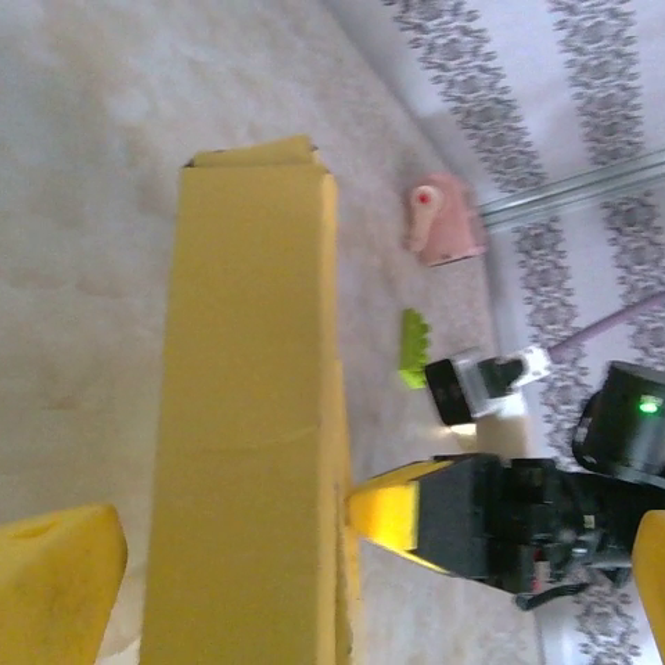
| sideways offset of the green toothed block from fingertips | 3.2cm right |
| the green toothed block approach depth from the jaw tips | 35.4cm |
